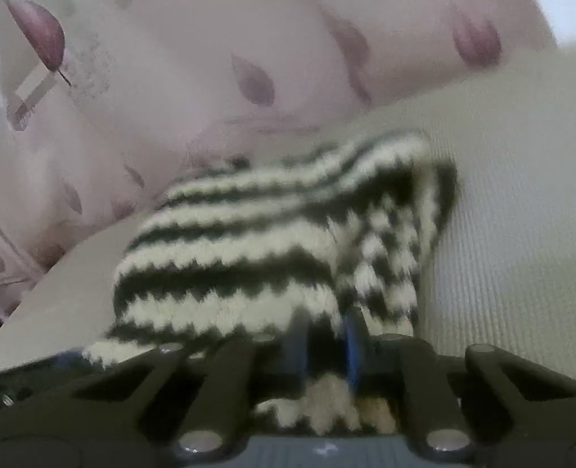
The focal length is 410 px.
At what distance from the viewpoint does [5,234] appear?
0.846 m

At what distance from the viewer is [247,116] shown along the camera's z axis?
23.23 inches

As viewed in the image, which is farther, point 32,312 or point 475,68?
point 32,312

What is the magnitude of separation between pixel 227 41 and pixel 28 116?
476mm

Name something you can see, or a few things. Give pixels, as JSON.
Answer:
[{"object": "knit", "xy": [274, 248]}]

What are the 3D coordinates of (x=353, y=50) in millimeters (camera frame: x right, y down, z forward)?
(77, -224, 476)

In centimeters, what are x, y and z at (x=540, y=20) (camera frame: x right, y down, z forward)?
(29.5, -25.3, 38.5)

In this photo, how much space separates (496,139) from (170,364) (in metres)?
0.305

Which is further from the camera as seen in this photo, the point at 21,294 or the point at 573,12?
the point at 21,294

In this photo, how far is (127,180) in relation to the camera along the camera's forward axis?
2.382 ft

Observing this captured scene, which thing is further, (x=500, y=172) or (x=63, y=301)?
(x=63, y=301)

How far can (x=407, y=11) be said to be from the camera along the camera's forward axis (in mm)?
421

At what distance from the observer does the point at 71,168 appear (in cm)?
76.0

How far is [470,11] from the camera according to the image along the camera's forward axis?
40.6 centimetres

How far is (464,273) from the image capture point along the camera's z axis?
0.209 metres

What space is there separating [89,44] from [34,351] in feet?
1.441

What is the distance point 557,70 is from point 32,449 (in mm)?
473

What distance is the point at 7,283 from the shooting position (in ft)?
3.592
